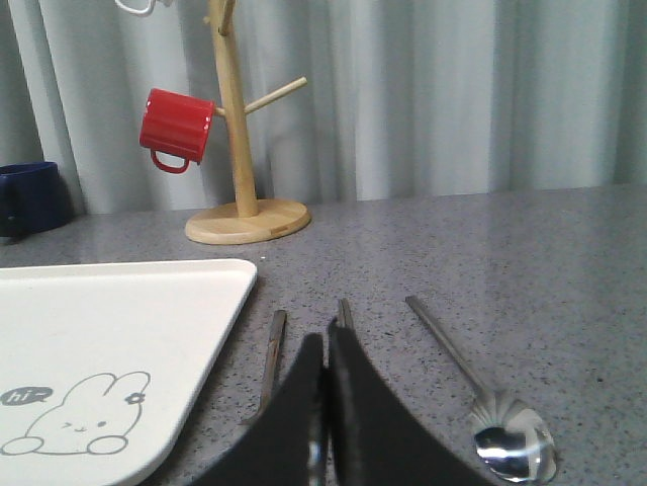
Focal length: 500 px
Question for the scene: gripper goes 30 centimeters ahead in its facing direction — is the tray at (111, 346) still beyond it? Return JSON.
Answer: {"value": false}
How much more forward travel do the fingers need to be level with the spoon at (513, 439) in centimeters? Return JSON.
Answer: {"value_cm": 8.9}
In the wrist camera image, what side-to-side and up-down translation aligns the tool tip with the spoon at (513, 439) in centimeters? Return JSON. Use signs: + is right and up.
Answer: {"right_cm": 8.7, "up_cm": -10.3}
